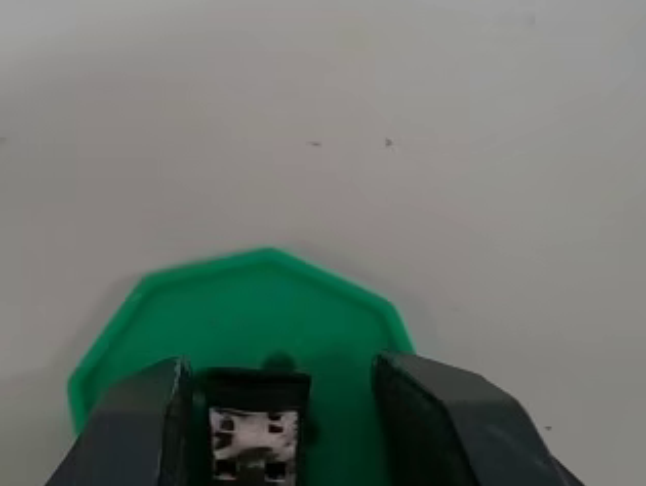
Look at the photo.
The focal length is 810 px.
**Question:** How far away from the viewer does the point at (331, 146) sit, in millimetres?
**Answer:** 145 mm.

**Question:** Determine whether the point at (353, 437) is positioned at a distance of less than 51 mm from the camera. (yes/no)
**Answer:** No.

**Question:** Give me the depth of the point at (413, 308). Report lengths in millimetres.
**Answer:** 126 mm.

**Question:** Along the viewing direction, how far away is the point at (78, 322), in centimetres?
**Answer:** 11.8 cm.

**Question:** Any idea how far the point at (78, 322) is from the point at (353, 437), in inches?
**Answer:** 1.8 in.

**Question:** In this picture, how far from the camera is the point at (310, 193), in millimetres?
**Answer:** 138 mm.

